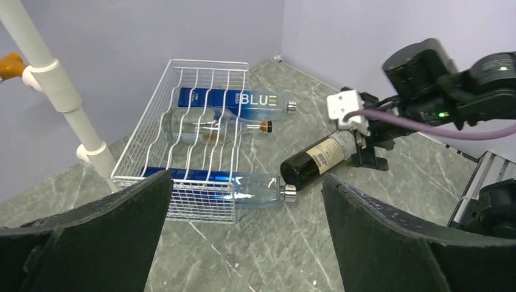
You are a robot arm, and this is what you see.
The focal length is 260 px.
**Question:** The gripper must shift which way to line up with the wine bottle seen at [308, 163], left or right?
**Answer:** right

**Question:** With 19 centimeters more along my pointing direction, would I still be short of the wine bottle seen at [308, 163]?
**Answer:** yes

